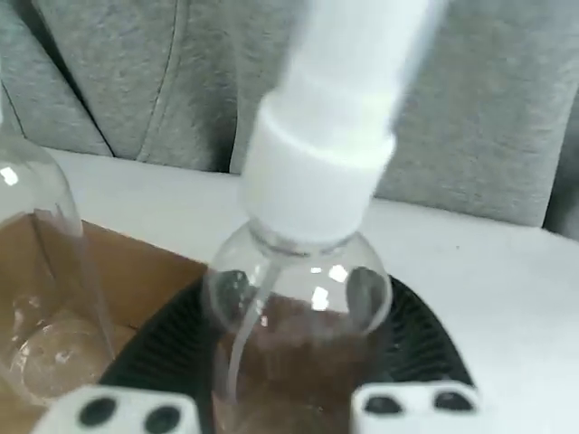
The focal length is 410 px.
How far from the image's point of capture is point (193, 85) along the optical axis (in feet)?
0.863

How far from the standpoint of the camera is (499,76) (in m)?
0.215

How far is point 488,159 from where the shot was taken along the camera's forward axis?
25.0 centimetres
